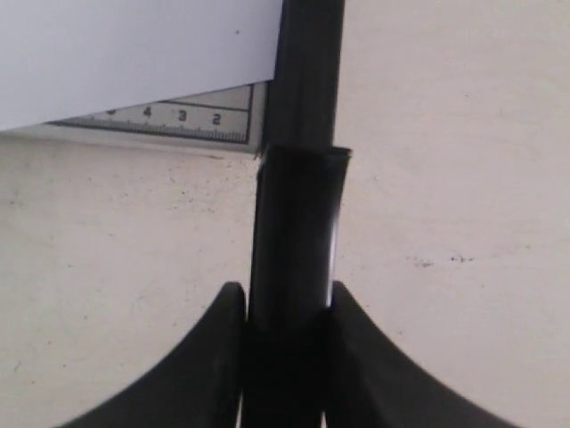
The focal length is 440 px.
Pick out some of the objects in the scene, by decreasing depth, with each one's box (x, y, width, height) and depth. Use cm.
white ruler: [10, 84, 255, 69]; 13.5 cm
white paper sheet: [0, 0, 282, 130]; 13.0 cm

